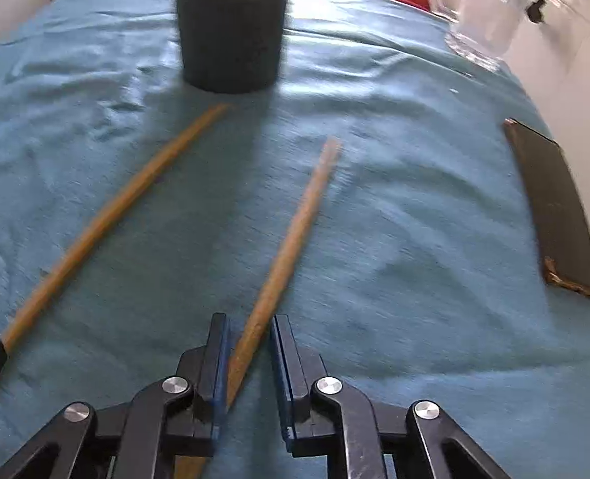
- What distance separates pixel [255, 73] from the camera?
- 18.5 centimeters
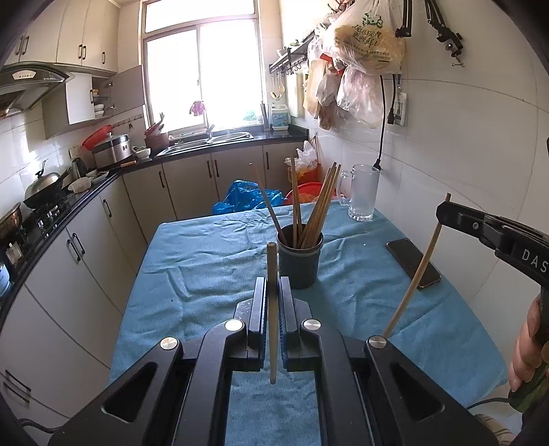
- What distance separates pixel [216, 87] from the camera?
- 161.0 centimeters
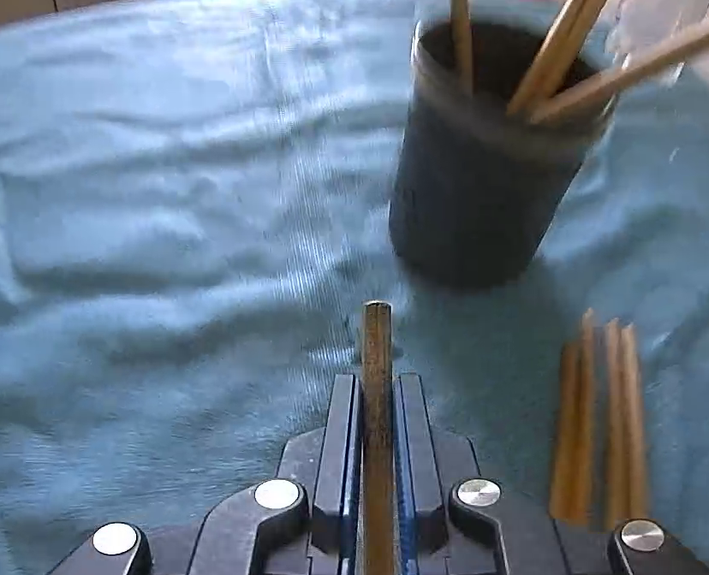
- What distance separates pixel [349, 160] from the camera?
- 28.5 centimeters
